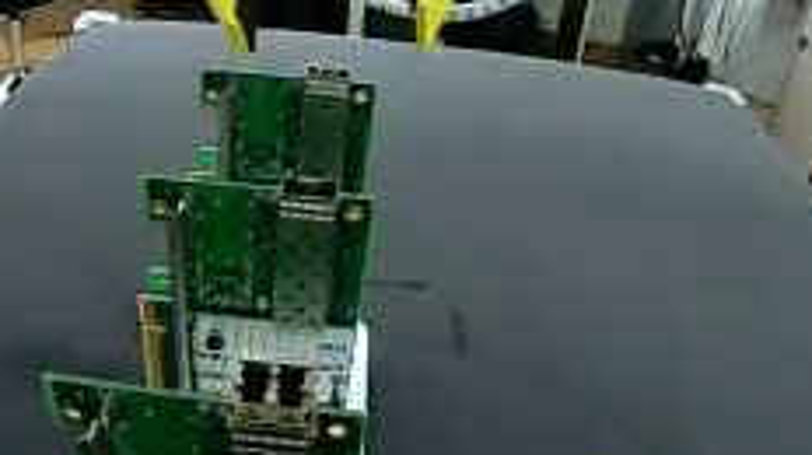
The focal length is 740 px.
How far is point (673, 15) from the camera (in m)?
2.591
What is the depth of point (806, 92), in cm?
179.3
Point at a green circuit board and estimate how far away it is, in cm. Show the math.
Pixel: (285, 124)
Edge pixels: (218, 120), (368, 132)
Size in the image = √((368 − 218)² + (132 − 120)²) = 150 px
Real size ≈ 5.6 cm
Distance from the camera = focal length × real size / size in the image = 740 × 5.6 / 150 = 27.6 cm
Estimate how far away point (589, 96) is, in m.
0.655
